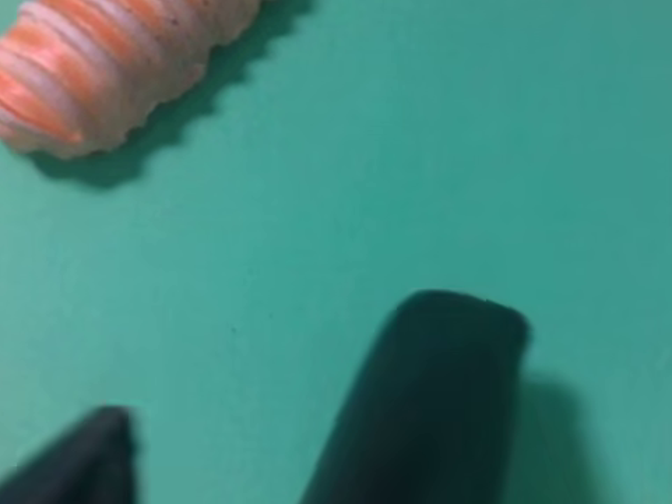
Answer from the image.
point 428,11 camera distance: 14 in
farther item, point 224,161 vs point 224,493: point 224,161
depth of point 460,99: 13 in
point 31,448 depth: 11 in
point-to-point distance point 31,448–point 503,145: 8 in
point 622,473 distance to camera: 10 in
